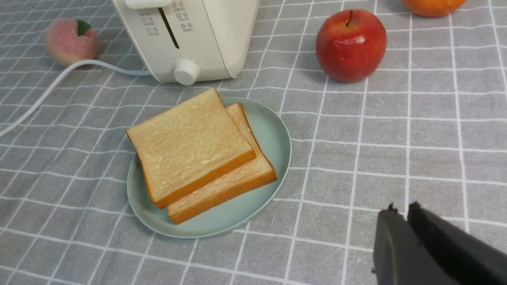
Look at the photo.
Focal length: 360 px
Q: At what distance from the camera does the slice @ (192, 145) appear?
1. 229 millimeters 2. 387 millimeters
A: 2
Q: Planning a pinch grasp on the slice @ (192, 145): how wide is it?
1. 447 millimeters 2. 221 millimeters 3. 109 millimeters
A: 3
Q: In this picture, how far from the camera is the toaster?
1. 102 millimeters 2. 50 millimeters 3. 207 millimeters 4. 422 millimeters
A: 4
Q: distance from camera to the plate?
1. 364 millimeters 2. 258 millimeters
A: 1
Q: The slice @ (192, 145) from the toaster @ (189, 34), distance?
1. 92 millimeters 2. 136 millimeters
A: 2
